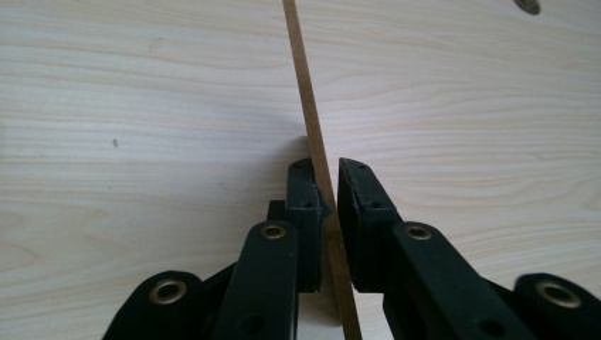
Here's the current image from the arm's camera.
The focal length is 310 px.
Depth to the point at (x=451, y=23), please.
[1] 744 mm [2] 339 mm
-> [2] 339 mm
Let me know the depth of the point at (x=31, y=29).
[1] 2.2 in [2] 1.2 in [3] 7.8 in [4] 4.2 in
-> [3] 7.8 in
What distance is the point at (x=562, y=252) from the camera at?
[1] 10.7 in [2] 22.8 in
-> [1] 10.7 in
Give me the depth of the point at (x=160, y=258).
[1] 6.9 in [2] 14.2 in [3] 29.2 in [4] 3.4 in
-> [1] 6.9 in
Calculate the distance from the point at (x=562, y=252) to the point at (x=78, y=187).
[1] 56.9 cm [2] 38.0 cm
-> [2] 38.0 cm
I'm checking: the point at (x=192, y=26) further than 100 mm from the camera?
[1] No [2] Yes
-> [2] Yes
